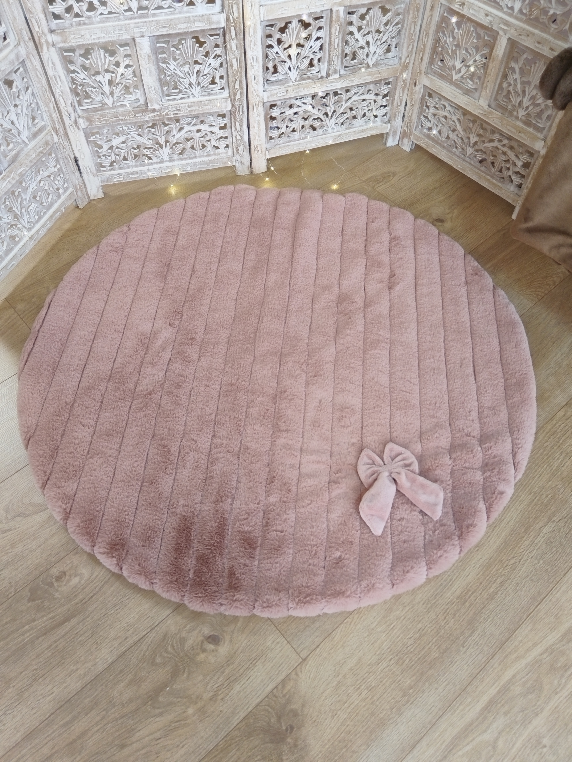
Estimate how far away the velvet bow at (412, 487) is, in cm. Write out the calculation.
Edges: (374, 452), (375, 535)
Real span ≈ 13.9 cm
Apparent span = sqrt((375 - 374)^2 + (535 - 452)^2) = 83 px
Focal length ≈ 570 px
Distance from the camera = focal length * real span / apparent span = 570 * 13.9 / 83 = 95.5 cm
